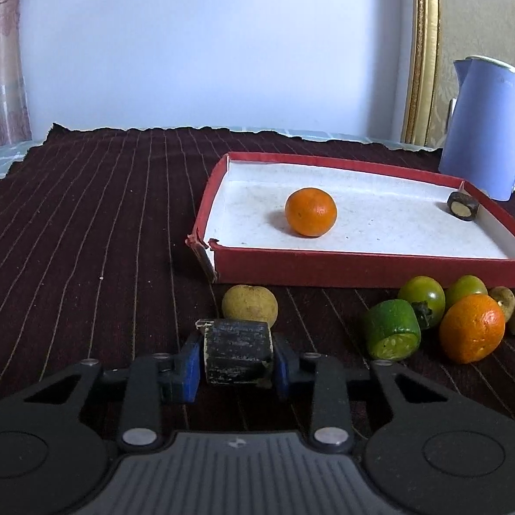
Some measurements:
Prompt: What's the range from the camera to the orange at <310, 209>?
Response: roughly 0.254 meters

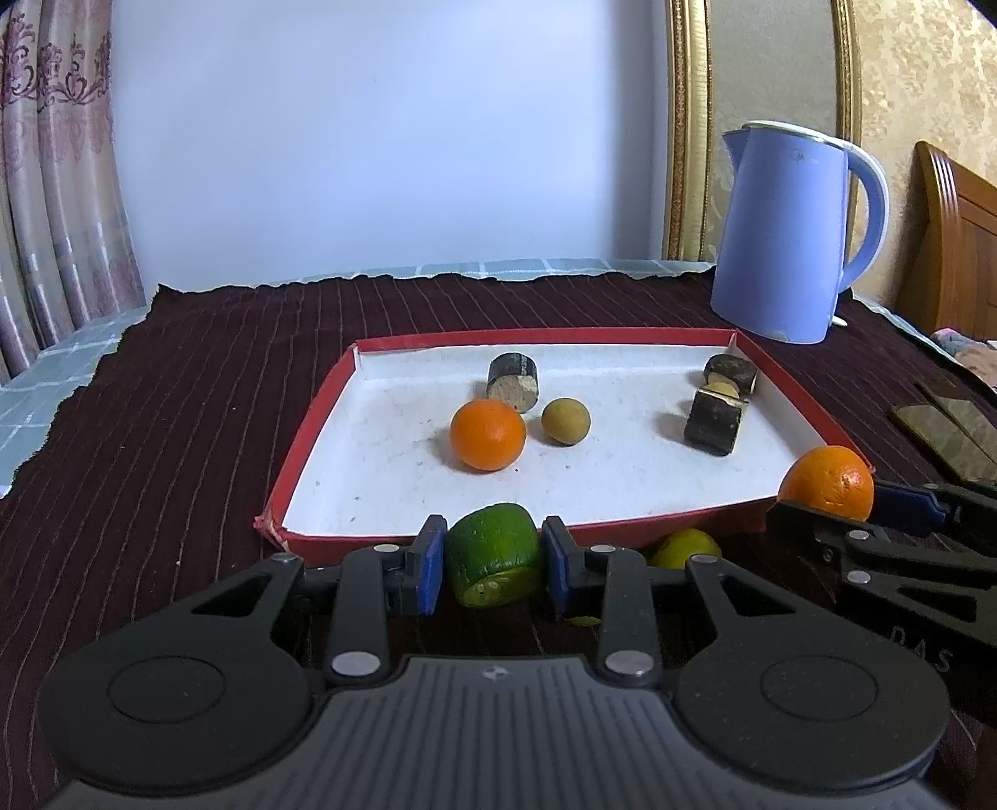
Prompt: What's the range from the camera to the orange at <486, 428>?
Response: roughly 0.254 meters

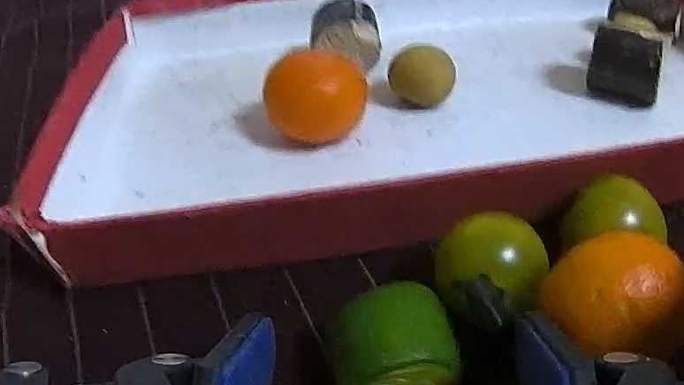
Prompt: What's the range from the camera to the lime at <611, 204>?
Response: roughly 0.191 meters

